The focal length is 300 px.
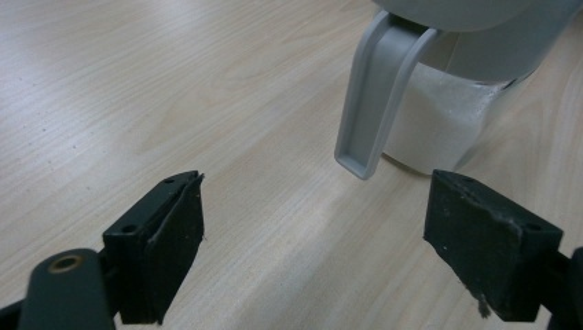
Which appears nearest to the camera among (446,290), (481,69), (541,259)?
(541,259)

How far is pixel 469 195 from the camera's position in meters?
0.08

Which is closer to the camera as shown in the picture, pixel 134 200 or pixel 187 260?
pixel 187 260

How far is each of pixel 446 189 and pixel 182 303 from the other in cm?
12.3

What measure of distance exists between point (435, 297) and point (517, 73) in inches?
4.05

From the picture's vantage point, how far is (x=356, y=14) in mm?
309

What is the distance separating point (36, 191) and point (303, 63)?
0.677 feet

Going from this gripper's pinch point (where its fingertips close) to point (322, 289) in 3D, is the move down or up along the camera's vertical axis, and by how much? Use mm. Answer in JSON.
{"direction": "down", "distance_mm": 51}

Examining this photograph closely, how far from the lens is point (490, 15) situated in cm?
9.0

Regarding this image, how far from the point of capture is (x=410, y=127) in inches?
6.20

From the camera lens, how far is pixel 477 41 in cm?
11.1

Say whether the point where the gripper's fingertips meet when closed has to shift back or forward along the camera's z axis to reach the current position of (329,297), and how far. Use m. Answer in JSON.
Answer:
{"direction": "forward", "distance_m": 0.024}

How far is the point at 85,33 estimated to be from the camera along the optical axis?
0.29 meters

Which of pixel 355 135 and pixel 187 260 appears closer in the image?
pixel 187 260

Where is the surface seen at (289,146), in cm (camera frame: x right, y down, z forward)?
(-0.2, -1.2, 19.6)

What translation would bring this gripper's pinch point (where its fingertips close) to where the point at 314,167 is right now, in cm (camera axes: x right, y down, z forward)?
(0.4, -0.6, 7.2)

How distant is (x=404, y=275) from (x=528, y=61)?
106 millimetres

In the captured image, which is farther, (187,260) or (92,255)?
(187,260)

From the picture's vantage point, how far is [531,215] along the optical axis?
0.223 ft

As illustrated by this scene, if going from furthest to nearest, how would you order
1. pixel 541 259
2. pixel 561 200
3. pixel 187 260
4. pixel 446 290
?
pixel 561 200 → pixel 446 290 → pixel 187 260 → pixel 541 259

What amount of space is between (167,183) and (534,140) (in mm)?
224

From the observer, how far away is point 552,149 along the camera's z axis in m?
0.19

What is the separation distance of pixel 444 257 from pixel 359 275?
6.2 centimetres

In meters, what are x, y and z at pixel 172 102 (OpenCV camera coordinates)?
(-0.091, -0.048, 0.226)

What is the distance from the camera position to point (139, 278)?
0.212ft

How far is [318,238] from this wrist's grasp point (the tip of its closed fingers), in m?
0.05

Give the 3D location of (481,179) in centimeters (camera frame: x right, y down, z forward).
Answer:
(11.3, 0.8, 17.6)
